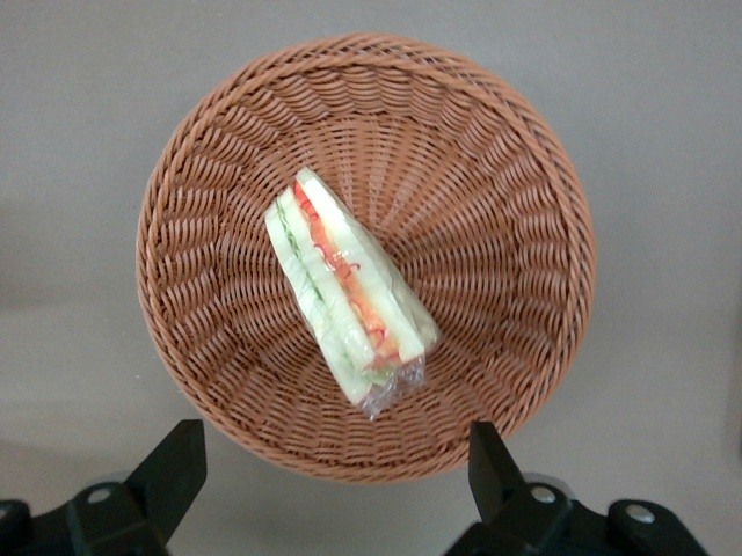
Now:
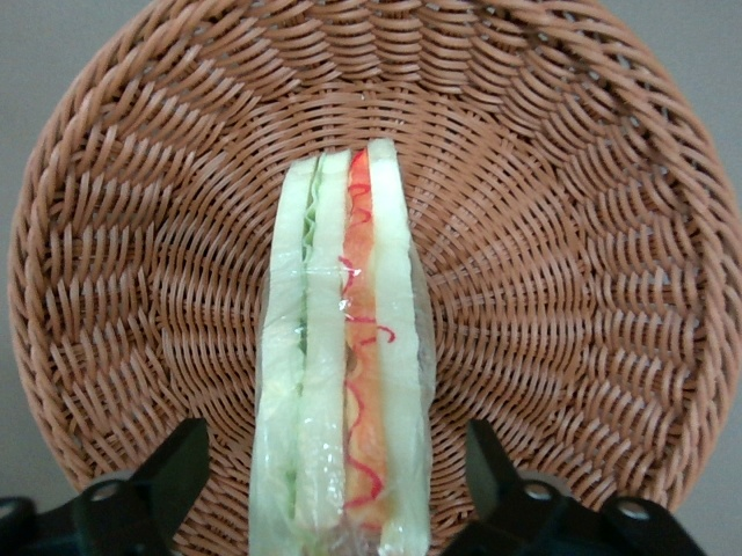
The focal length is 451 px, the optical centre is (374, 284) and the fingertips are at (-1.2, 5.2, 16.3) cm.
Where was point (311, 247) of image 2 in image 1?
[298, 249]
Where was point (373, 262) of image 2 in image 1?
[330, 236]
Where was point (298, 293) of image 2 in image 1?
[304, 275]
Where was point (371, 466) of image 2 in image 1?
[377, 328]
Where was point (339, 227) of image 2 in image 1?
[305, 230]
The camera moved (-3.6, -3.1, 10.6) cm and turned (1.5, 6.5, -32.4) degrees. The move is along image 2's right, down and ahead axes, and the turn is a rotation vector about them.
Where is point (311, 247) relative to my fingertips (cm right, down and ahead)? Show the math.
In image 1: (298, 249)
Lens distortion: small
With the camera's turn undone = (298, 249) rotated by (-1.5, -6.5, 32.4) degrees = (275, 209)
Disparity in y = 209 − 247 = -38 px
Pixels from centre = 209 − 284 = -75 px
Depth = (focal length × move down − pixels from centre × move ahead) ÷ disparity = (451 × (-3.1) − (-75) × 10.6) ÷ (-38) = (-1398.1 − (-795)) ÷ (-38) = -603.1 ÷ (-38) = 15.9 cm
Right of the camera = (x − centre x) × depth ÷ focal length = (311 − 374) × 15.9 ÷ 451 = -2.2 cm
Down from the camera = (y − centre y) × depth ÷ focal length = (247 − 284) × 15.9 ÷ 451 = -1.3 cm
Offset = (right, down, depth) − fingertips = (-2.2, -1.3, 15.9) − (-1.2, 5.2, 16.3) = (-1.0, -6.5, -0.4) cm
Would the fingertips close on that exact spot? no
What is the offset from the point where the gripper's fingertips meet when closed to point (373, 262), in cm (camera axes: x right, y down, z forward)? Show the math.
In image 1: (330, 236)
Lens distortion: small
With the camera's turn undone = (330, 236) rotated by (-1.5, -6.5, 32.4) degrees = (310, 216)
Disparity in x = 310 − 373 = -63 px
Pixels from centre = 310 − 374 = -64 px
Depth = (focal length × move right − pixels from centre × move ahead) ÷ disparity = (451 × (-3.6) − (-64) × 10.6) ÷ (-63) = (-1623.6 − (-678.4)) ÷ (-63) = -945.2 ÷ (-63) = 15.0 cm
Right of the camera = (x − centre x) × depth ÷ focal length = (373 − 374) × 15.0 ÷ 451 = 0.0 cm
Down from the camera = (y − centre y) × depth ÷ focal length = (262 − 284) × 15.0 ÷ 451 = -0.7 cm
Offset = (right, down, depth) − fingertips = (0.0, -0.7, 15.0) − (-1.2, 5.2, 16.3) = (1.2, -5.9, -1.3) cm
Would the fingertips close on that exact spot? no
